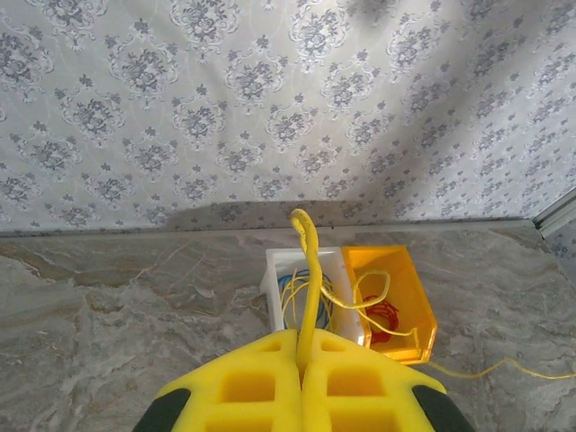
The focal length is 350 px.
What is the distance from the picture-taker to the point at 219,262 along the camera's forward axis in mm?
581

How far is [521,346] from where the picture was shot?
2.073ft

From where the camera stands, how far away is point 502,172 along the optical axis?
2.193ft

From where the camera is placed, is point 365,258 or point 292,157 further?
point 365,258

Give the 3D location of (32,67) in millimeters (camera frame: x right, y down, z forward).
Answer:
(-251, -144, 338)

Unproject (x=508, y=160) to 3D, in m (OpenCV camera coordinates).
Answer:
(0.394, -0.102, 0.640)

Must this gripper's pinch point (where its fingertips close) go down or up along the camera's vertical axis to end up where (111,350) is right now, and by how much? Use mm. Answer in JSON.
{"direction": "down", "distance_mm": 144}

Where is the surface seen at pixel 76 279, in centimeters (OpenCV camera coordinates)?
(-31.5, 9.1, 50.9)

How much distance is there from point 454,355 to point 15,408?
2.048ft

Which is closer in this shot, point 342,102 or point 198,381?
point 198,381

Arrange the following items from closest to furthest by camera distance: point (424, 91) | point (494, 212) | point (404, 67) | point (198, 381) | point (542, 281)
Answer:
point (198, 381) < point (404, 67) < point (424, 91) < point (542, 281) < point (494, 212)

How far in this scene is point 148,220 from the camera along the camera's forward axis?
22.55 inches

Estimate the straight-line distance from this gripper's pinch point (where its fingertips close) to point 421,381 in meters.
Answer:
0.037

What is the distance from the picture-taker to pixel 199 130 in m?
0.441

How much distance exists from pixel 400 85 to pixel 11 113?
44.6 cm

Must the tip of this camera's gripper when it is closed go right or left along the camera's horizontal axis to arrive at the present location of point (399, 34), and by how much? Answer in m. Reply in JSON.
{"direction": "right", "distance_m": 0.117}

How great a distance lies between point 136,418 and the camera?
433 millimetres

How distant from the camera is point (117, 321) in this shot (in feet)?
1.610

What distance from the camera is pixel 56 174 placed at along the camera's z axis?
45.3cm

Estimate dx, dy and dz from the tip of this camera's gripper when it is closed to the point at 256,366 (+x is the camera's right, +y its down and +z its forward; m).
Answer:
(-0.009, -0.004, -0.021)

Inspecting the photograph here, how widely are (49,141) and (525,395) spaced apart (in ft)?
2.600

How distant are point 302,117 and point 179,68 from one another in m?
0.162

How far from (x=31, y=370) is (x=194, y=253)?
0.255 meters

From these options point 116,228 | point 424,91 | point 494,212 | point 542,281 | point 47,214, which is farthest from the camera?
point 494,212

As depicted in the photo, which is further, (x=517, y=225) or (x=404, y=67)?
(x=517, y=225)

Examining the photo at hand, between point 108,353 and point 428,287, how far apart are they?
537 mm

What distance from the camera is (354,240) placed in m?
0.678
